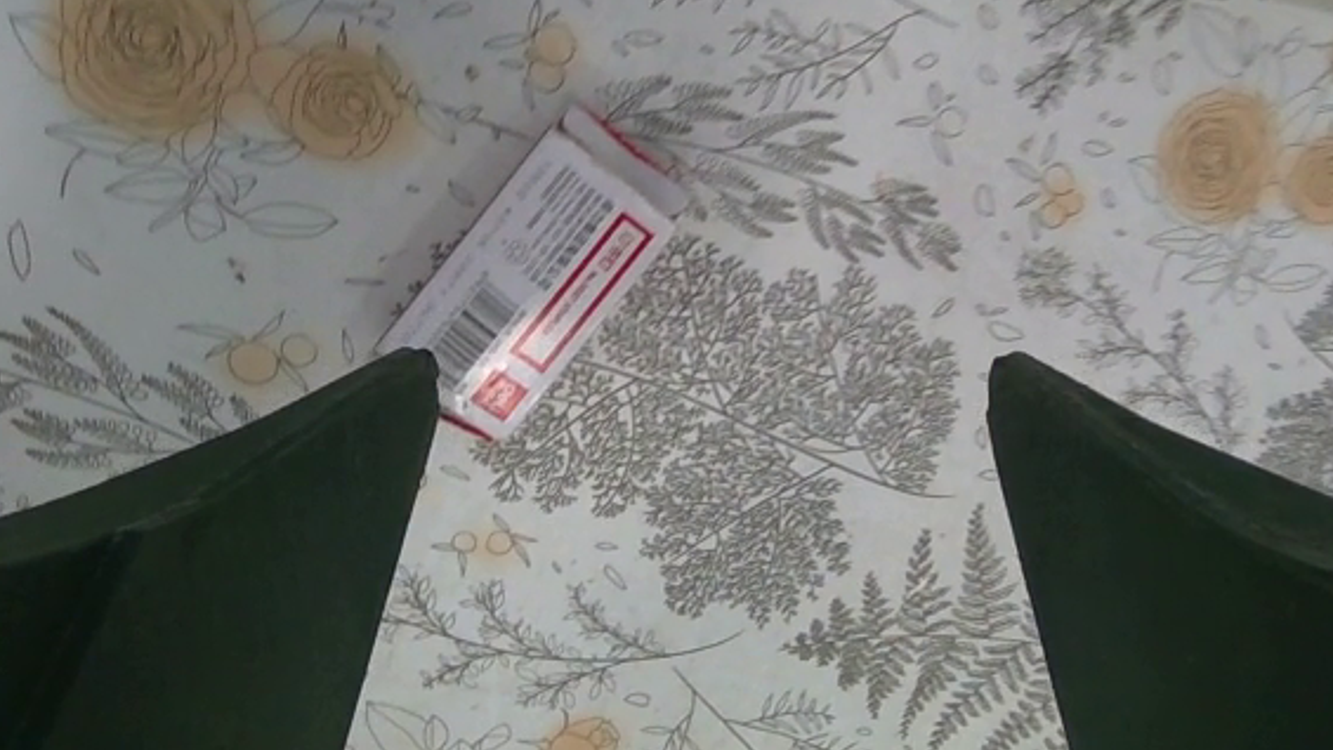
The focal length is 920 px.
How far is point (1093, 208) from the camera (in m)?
0.261
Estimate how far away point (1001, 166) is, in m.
0.253
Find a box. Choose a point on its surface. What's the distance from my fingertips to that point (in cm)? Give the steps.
Where the fingertips would meet: at (706, 368), depth ~ 14.9 cm
Box: at (574, 227), depth ~ 21.5 cm
Forward = object depth - fingertip depth = 21.5 - 14.9 = 6.6 cm
Right of the fingertips ~ -3.3 cm
Down from the fingertips ~ -2.5 cm
Distance = sqrt(forward**2 + right**2 + down**2) = sqrt(6.6**2 + (-3.3)**2 + (-2.5)**2) = 7.8 cm
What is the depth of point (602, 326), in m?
0.238
